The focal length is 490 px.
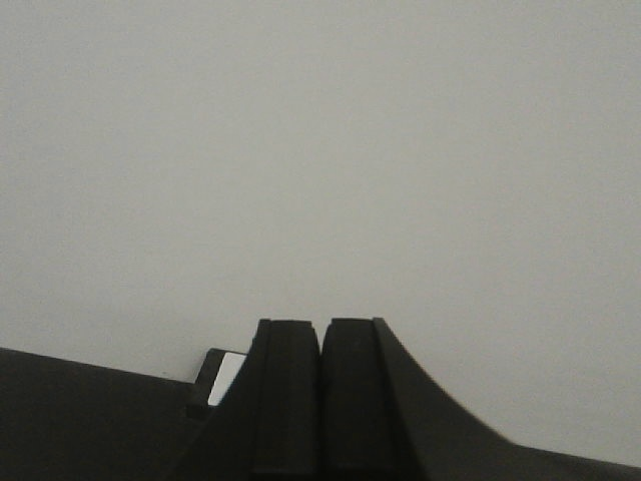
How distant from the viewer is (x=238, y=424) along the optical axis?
0.080 metres

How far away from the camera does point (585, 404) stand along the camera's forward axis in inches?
29.46

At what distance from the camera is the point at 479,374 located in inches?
29.93

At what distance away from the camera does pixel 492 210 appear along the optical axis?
72.1cm

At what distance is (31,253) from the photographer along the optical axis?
0.816m

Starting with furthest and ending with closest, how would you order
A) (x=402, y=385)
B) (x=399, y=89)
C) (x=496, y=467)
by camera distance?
1. (x=399, y=89)
2. (x=402, y=385)
3. (x=496, y=467)

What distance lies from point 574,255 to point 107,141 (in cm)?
72.0

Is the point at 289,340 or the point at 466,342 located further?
the point at 466,342

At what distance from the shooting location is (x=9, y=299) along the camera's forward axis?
83.3cm

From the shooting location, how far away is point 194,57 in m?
0.740

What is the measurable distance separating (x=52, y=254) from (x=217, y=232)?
0.281m

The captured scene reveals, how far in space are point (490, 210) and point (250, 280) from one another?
1.237ft

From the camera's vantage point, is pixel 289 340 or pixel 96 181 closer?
pixel 289 340

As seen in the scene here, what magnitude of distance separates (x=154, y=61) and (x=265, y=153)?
0.217m

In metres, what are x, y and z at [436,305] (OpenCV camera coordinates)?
(0.176, 0.125, 0.751)

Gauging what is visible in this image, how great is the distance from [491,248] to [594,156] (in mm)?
187

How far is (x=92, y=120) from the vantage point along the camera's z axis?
30.42 inches

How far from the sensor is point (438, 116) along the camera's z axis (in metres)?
0.711

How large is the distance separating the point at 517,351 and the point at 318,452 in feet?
2.467

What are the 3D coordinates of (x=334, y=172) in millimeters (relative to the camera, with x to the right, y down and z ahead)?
(21, -75, 739)

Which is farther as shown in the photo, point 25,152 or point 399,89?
point 25,152

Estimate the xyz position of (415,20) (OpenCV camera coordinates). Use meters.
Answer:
(0.133, -0.284, 0.696)

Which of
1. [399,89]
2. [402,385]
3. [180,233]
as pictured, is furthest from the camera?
[180,233]
